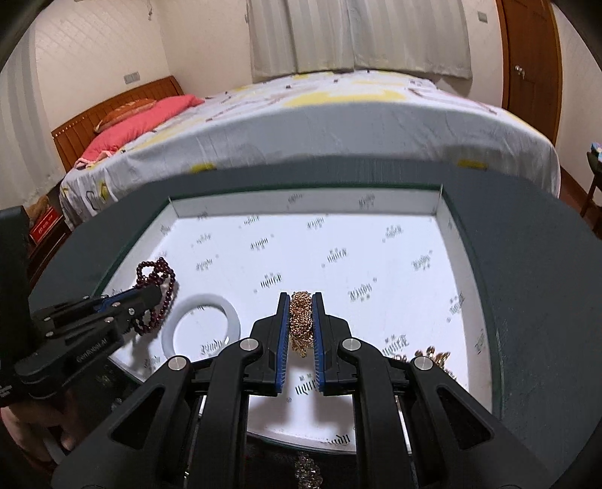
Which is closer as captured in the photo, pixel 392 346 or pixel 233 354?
pixel 233 354

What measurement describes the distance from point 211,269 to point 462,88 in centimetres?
202.3

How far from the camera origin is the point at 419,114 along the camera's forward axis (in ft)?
1.06

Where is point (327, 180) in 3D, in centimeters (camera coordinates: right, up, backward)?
(3.8, 9.2, -33.4)

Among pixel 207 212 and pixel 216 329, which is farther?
pixel 207 212

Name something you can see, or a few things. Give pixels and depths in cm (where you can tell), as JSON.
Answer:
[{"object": "bed", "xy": [338, 124], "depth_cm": 37.6}, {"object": "bundled gold chain", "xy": [300, 320]}]

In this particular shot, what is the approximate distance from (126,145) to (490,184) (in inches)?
52.41

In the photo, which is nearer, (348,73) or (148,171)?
(148,171)

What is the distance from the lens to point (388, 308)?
15.2 cm

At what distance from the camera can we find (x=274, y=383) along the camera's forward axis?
2.52 inches

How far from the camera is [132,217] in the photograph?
36.6 centimetres

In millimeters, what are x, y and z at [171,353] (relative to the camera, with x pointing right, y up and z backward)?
(-100, -85, -144)

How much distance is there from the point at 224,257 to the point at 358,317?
13.9 cm

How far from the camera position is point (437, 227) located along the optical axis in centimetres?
19.8

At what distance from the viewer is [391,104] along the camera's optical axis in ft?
1.09

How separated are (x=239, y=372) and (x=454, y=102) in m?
0.59

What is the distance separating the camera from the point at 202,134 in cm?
46.4

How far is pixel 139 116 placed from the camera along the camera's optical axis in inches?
38.28
